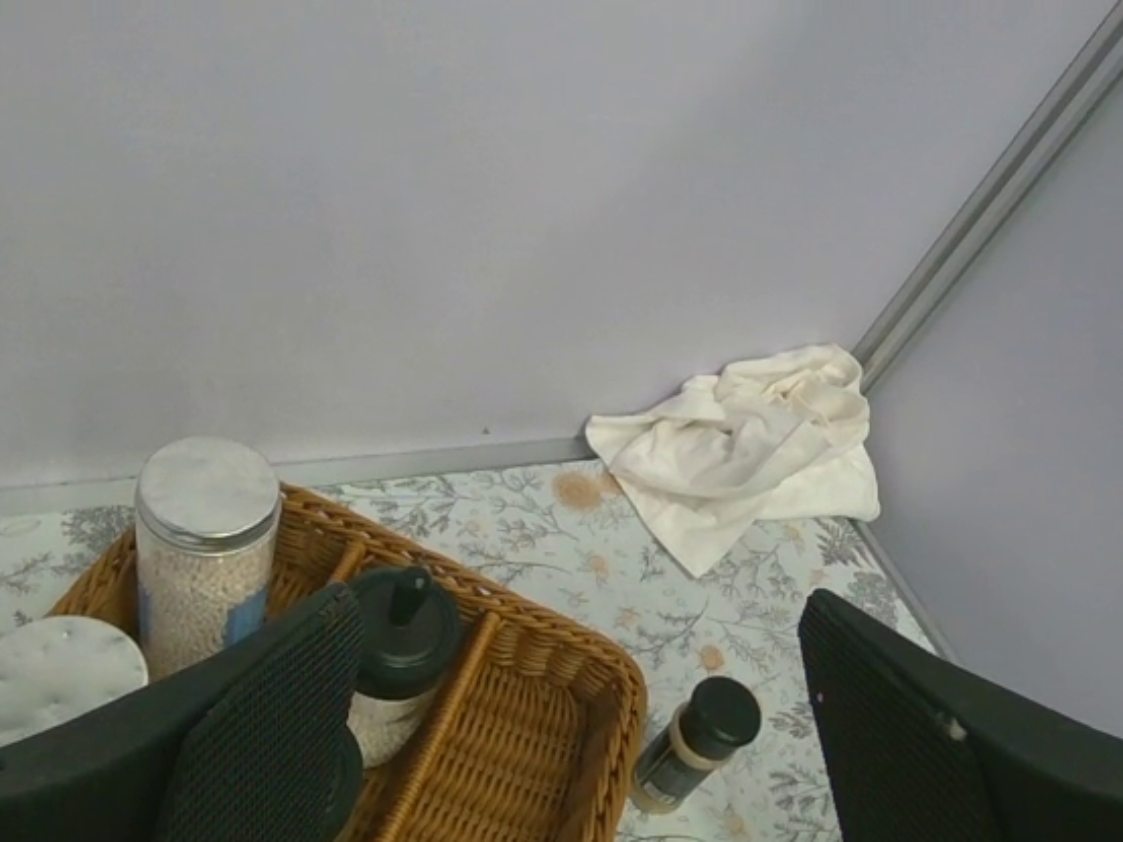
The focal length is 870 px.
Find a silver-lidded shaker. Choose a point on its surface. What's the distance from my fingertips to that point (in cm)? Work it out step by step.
Where the fingertips would meet: pixel (583, 606), depth: about 14.9 cm
Silver-lidded shaker: pixel (209, 550), depth: about 36.5 cm
Forward = object depth - fingertip depth = 36.5 - 14.9 = 21.6 cm
Right of the fingertips: about -16.1 cm
Down from the fingertips: about 0.4 cm
Total distance = sqrt(forward^2 + right^2 + down^2) = sqrt(21.6^2 + (-16.1)^2 + 0.4^2) = 26.9 cm
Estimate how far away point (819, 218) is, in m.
0.643
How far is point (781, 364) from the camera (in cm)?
76.6
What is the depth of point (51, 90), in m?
0.364
